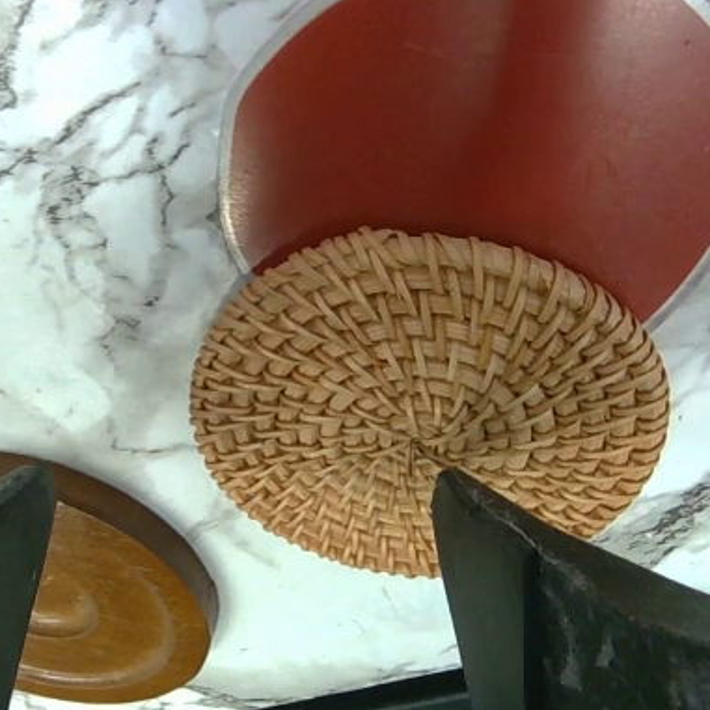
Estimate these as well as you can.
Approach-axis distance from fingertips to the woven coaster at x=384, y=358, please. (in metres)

Depth-wise, along the approach, the woven coaster at x=384, y=358 lies in front of the fingers by 0.016m.

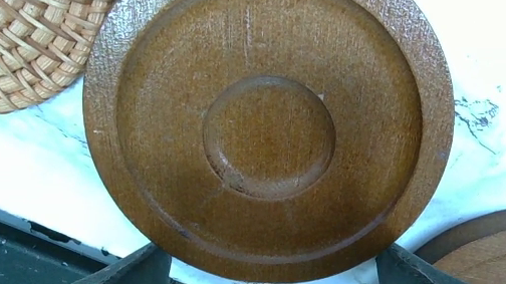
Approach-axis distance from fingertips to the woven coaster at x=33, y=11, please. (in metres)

Depth-wise, along the approach, the woven coaster at x=33, y=11 lies in front of the fingers by 0.026m.

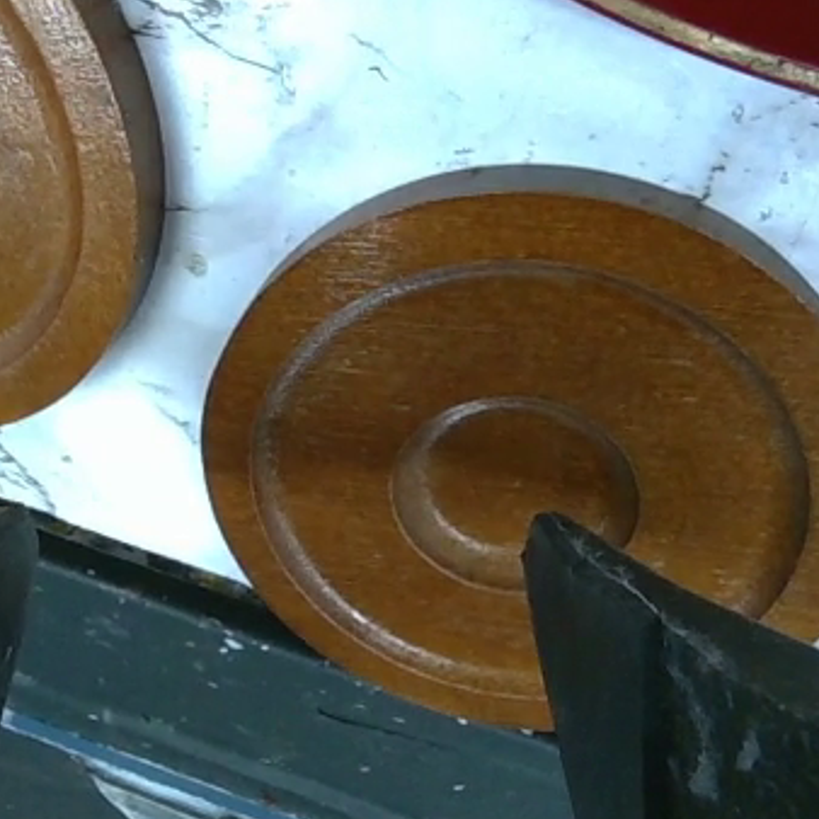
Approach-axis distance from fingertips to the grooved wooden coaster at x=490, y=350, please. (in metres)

Depth-wise, along the approach, the grooved wooden coaster at x=490, y=350 lies in front of the fingers by 0.019m.

